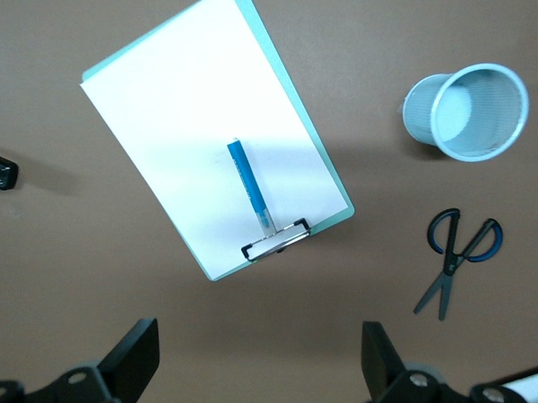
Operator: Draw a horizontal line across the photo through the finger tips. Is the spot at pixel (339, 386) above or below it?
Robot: Below.
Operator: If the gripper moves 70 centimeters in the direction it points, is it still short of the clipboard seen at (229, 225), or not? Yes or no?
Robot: No.
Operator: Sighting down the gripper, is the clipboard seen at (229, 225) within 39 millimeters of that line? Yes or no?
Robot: No.
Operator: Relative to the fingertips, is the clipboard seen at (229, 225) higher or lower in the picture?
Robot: Higher.
